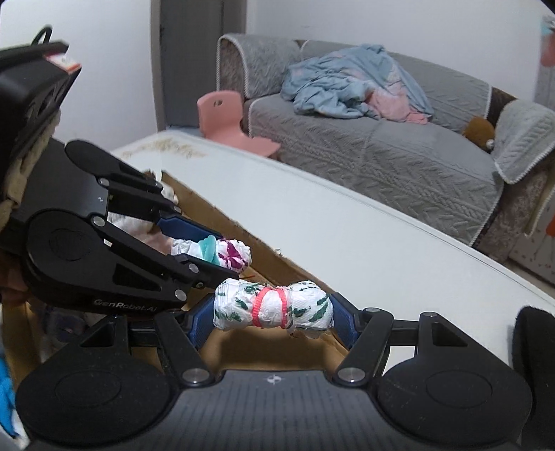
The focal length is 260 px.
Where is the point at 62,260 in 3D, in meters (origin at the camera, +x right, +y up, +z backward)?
(-0.094, -0.014, -0.085)

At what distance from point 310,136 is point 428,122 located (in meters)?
0.679

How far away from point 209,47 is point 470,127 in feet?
6.125

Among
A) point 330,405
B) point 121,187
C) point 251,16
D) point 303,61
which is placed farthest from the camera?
point 251,16

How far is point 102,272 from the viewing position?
0.099 metres

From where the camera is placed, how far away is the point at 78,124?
37.62 inches

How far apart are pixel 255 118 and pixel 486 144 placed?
114.0cm

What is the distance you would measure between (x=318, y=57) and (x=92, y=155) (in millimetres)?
1491

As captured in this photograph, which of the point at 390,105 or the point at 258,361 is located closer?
the point at 258,361

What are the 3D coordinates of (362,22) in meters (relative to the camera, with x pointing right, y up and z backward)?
(0.527, 1.255, -1.202)

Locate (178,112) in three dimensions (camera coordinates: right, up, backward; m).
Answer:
(-0.891, 1.033, -2.114)

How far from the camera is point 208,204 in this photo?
0.260 meters

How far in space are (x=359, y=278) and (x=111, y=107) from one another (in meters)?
1.428

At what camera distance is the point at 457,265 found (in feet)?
0.887

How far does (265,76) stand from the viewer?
121.8cm

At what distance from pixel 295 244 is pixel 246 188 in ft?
0.436

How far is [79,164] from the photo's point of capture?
136 mm

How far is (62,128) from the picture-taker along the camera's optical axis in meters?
0.886

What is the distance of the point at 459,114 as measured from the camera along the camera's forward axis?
106.8cm

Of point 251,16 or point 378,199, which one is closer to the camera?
point 378,199

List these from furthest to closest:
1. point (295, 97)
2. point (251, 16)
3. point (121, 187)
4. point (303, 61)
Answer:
point (251, 16) → point (303, 61) → point (295, 97) → point (121, 187)

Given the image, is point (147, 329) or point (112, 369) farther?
point (147, 329)

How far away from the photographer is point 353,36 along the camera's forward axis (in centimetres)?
128.5
